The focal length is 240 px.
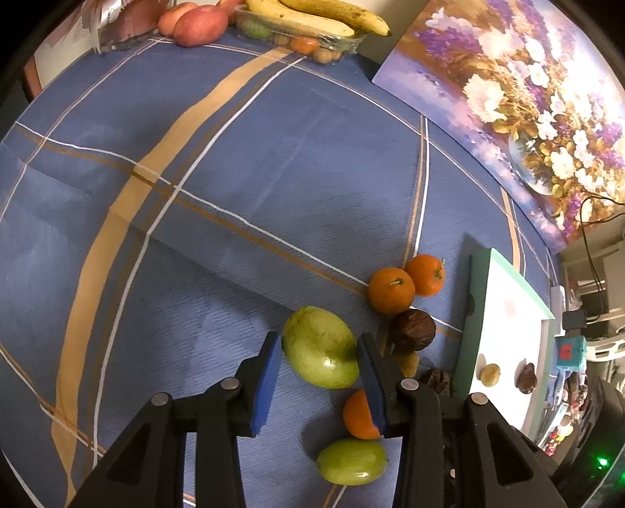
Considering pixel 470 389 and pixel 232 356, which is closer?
pixel 232 356

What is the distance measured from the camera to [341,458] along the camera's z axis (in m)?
0.121

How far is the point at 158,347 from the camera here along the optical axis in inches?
4.85

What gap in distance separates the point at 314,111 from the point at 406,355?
0.238m

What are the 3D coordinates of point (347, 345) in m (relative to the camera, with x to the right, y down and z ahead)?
(0.016, 0.036, 0.120)

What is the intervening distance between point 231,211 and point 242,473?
18.7cm

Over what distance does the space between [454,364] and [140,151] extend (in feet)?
1.129

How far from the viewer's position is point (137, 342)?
0.118m

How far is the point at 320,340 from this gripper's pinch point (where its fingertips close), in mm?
19

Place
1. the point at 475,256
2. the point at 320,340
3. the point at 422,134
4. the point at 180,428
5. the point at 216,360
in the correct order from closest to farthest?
1. the point at 180,428
2. the point at 320,340
3. the point at 216,360
4. the point at 475,256
5. the point at 422,134

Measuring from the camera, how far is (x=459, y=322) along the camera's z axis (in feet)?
0.685

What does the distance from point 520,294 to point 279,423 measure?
35.5 centimetres

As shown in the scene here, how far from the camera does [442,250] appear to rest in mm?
217

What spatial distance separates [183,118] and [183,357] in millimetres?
194

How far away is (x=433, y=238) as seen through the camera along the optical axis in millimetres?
216

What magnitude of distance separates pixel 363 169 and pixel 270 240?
0.113 m

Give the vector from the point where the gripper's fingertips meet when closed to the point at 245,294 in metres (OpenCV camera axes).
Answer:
(-0.045, -0.022, 0.019)

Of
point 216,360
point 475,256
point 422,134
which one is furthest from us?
point 422,134

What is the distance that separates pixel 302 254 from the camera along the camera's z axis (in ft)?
0.552

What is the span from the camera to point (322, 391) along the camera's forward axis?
153mm

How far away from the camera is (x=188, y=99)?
0.160 metres

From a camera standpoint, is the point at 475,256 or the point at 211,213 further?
the point at 475,256

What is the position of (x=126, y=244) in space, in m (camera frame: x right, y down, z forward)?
(-0.130, -0.021, 0.126)

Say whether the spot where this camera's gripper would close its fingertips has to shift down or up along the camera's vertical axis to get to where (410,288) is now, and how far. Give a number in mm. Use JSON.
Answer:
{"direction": "up", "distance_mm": 24}

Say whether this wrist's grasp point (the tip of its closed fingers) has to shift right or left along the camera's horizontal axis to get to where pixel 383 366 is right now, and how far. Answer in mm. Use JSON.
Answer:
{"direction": "right", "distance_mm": 27}

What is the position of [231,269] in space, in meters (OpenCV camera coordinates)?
(-0.055, -0.004, 0.150)

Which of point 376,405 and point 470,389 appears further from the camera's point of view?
point 470,389
